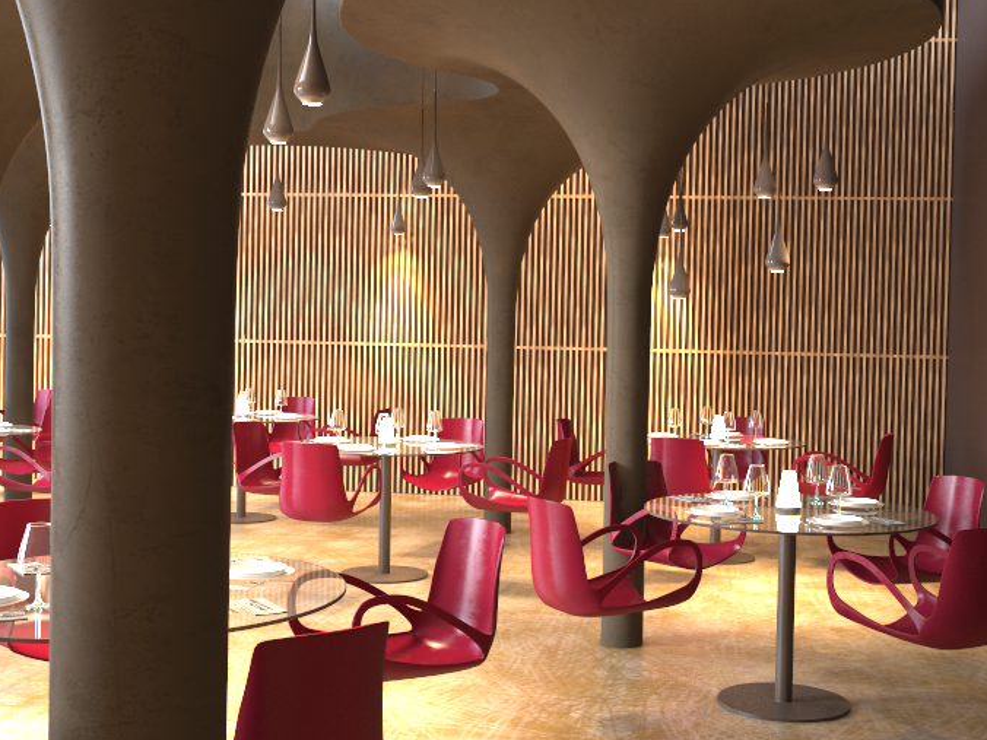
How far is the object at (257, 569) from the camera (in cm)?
525.1
